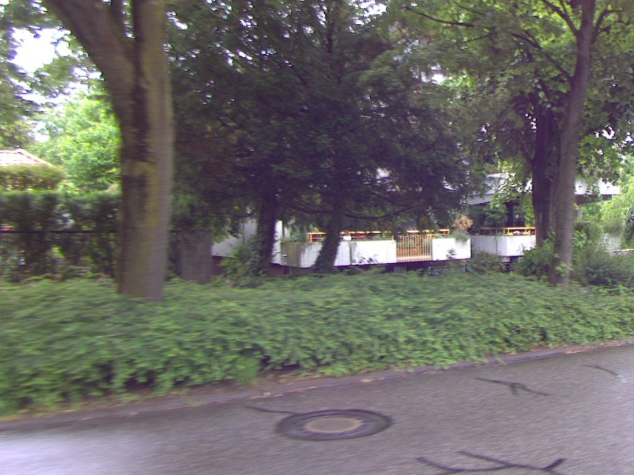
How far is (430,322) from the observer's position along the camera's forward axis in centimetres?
779

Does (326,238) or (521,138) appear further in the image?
(521,138)

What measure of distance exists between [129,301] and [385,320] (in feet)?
9.32

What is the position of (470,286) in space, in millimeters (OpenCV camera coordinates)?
(2176, 682, 8517)

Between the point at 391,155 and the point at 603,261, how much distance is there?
4.53 m

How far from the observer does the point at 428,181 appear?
42.7 ft

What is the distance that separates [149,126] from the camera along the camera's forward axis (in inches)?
269

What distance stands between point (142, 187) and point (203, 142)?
482 centimetres

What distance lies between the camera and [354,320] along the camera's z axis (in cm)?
714

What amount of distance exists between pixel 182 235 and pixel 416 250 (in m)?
15.1

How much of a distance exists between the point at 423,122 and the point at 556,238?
11.7 feet

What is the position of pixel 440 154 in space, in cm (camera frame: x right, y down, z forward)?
(277, -180, 1350)

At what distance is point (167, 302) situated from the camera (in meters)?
7.03

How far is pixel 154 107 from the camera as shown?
6.85 meters

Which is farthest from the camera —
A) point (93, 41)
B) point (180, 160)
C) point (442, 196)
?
point (442, 196)

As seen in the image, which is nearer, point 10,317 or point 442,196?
point 10,317

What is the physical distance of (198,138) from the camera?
11784 mm

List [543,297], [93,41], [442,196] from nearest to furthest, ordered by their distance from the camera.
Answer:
[93,41], [543,297], [442,196]

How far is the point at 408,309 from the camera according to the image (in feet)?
26.7

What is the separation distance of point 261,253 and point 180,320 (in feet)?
25.5

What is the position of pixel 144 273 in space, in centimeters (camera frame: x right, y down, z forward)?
(-187, 38, 724)

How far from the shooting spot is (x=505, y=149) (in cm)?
1749

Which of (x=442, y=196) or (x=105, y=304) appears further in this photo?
(x=442, y=196)
